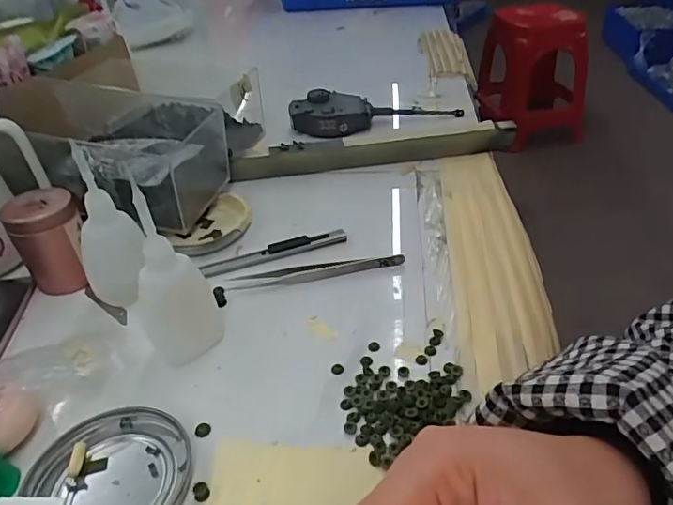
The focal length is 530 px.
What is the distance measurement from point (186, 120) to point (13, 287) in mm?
185

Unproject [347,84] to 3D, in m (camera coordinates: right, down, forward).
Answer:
(0.031, -0.434, 1.372)

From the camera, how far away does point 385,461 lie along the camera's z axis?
0.270 meters

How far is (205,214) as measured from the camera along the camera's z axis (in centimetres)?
46.5

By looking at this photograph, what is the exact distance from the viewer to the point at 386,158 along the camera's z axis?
0.508 metres

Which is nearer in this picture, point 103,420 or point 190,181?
point 103,420

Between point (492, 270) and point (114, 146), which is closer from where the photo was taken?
point (492, 270)

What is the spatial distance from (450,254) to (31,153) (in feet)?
1.041

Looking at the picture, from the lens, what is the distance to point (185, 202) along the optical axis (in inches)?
17.50

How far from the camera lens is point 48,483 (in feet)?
0.908

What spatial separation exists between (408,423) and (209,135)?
309 mm

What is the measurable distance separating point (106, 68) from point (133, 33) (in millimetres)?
329

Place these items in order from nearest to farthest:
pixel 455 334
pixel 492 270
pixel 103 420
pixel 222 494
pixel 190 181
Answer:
pixel 222 494 → pixel 103 420 → pixel 455 334 → pixel 492 270 → pixel 190 181

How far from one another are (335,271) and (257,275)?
2.25 inches

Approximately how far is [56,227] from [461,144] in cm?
34.9

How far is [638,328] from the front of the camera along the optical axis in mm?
324

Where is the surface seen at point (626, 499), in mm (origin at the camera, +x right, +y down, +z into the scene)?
(95, 81, 168)

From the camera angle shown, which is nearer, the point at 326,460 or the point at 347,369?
the point at 326,460

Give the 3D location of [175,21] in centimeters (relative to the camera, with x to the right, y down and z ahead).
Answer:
(-25.6, -37.1, 86.7)

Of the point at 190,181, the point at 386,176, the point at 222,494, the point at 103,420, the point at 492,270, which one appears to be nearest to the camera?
the point at 222,494

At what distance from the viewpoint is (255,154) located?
0.495m

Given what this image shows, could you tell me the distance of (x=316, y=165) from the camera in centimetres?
50.6

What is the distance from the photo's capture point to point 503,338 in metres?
0.321
